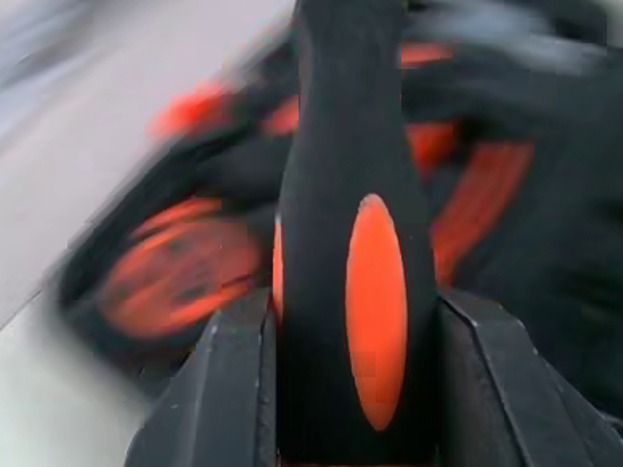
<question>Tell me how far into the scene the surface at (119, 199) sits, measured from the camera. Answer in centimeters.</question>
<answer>24.9</answer>
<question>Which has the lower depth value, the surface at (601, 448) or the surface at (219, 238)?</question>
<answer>surface at (601, 448)</answer>
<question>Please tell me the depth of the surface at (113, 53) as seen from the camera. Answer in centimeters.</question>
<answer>36.3</answer>
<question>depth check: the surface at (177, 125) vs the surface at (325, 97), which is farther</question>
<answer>surface at (177, 125)</answer>
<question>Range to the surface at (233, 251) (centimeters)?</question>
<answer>22.1</answer>
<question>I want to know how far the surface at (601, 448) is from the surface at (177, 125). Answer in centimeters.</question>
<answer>23.8</answer>
